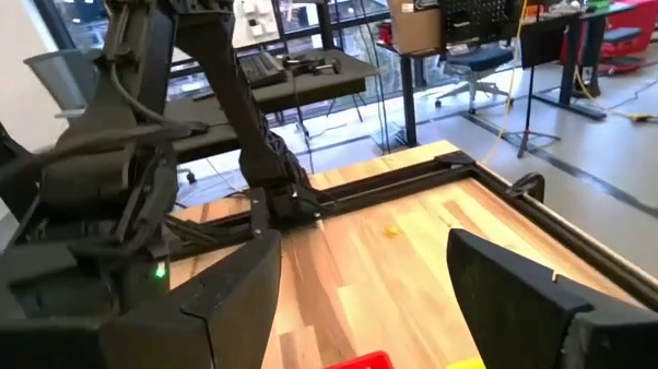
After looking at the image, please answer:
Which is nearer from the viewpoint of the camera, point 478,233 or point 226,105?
point 226,105

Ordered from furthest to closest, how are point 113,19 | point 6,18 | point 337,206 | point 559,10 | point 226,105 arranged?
point 6,18 > point 559,10 > point 337,206 > point 226,105 > point 113,19

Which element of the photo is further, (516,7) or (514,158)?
(514,158)

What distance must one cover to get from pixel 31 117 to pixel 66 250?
3.424 meters

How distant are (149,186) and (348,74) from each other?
2.773 ft

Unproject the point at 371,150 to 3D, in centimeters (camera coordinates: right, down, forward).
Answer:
(33.3, -27.0, 277.9)

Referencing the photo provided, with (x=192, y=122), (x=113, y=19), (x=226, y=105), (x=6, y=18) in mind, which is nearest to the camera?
(x=113, y=19)

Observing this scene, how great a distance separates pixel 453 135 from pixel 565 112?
976 mm

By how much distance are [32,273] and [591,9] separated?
126.44 inches

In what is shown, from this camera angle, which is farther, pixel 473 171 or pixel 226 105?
pixel 473 171

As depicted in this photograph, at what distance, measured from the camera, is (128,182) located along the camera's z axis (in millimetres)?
232

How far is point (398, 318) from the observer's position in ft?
1.433

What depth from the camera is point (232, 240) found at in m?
0.630

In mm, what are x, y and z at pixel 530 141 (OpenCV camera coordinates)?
(1484, -317, 2561)

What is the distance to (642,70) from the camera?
3.365 metres

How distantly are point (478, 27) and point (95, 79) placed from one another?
2.620 m

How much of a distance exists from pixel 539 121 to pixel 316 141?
1837 mm

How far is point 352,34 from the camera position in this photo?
3.366 metres

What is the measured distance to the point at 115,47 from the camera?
0.945 ft

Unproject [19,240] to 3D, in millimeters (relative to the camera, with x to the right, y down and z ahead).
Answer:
(-186, 34, 215)

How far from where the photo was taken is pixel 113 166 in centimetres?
23.2

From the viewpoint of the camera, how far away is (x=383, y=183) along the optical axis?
0.703m

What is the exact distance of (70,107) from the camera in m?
2.325
